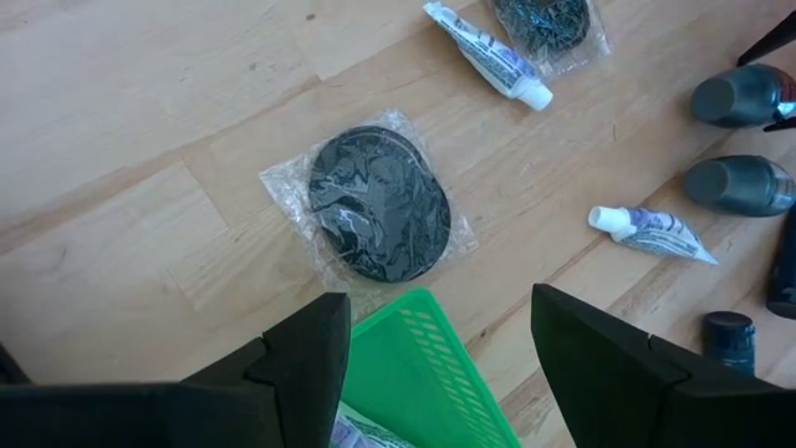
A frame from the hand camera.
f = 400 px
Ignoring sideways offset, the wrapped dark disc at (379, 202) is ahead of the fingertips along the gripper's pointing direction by 13.8 cm.
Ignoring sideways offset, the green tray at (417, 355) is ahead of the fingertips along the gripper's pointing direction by 11.3 cm.
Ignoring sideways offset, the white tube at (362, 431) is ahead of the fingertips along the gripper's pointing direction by 7.5 cm.
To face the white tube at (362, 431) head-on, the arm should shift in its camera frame down.
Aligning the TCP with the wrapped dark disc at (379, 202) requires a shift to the left.
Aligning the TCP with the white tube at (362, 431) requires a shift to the left.
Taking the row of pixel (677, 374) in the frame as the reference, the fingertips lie above it.
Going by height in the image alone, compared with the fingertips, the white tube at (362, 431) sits lower.
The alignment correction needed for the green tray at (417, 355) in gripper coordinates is 0.1 cm to the left and 10.5 cm down.
